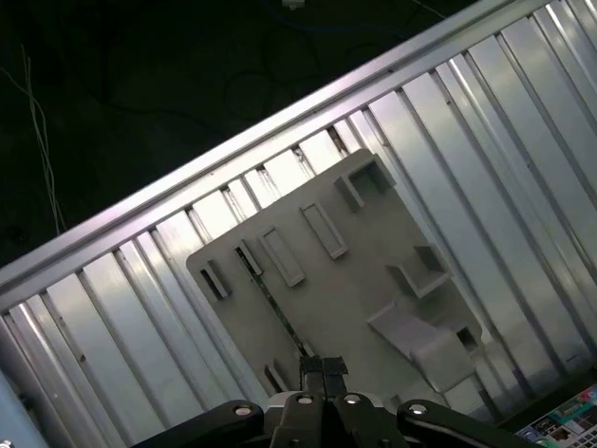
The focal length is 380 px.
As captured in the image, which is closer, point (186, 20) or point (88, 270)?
point (88, 270)

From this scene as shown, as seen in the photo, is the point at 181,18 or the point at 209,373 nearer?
the point at 209,373

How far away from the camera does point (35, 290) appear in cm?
35.3

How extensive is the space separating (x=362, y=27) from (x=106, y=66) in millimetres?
824

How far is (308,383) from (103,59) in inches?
52.87

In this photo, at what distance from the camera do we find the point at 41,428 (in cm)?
34.6

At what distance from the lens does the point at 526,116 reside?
37.8 cm

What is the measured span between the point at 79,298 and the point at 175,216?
0.120 m

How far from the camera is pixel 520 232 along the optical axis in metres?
0.373

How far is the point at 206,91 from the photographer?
1.183m

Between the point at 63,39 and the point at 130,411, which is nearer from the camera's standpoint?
the point at 130,411

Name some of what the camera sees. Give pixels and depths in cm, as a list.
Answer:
- table (508,139): 37.7 cm
- grey holder tray (351,291): 35.7 cm

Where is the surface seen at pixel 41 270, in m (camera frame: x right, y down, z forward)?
(-0.249, 0.044, 0.359)

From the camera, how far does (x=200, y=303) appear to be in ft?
1.185

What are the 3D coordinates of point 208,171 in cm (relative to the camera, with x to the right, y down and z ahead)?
(-8.9, -5.2, 36.9)

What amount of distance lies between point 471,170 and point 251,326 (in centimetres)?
26.5

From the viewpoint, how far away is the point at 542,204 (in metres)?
0.375

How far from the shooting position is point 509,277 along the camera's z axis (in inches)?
14.62
